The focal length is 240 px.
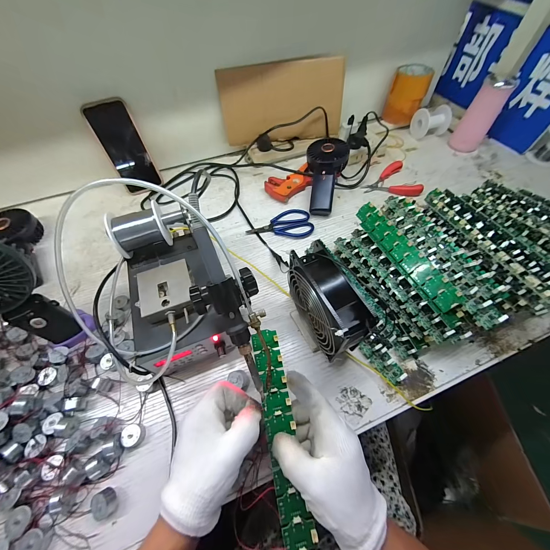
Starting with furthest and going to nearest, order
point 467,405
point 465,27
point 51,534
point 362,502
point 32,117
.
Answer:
1. point 467,405
2. point 465,27
3. point 32,117
4. point 51,534
5. point 362,502

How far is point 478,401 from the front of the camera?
0.692 meters

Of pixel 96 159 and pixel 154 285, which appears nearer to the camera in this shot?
pixel 154 285

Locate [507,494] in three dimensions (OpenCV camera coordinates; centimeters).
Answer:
(59.7, 56.4, 62.2)

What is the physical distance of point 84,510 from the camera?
0.843 ft

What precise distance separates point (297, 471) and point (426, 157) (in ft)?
2.191

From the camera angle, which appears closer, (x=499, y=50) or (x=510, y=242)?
(x=510, y=242)

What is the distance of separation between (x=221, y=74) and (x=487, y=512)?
4.060ft

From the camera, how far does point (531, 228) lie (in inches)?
14.03

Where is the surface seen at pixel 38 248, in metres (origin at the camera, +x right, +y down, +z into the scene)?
(-0.443, -0.050, 0.454)

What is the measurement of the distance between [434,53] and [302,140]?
38.7cm

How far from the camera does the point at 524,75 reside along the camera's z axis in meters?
0.504

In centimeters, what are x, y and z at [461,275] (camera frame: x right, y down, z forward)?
(24.0, 0.0, 31.2)

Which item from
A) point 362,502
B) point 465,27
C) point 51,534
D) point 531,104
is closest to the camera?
point 362,502

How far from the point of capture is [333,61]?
18.78 inches

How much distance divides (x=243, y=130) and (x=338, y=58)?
230mm

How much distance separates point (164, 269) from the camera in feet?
1.036

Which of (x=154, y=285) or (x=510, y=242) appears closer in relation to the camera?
(x=154, y=285)

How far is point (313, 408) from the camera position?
0.240m

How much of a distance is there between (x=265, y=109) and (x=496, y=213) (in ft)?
1.571

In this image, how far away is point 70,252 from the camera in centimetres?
44.7

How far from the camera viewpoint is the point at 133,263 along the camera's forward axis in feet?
1.154

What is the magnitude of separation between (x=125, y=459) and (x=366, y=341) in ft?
1.098
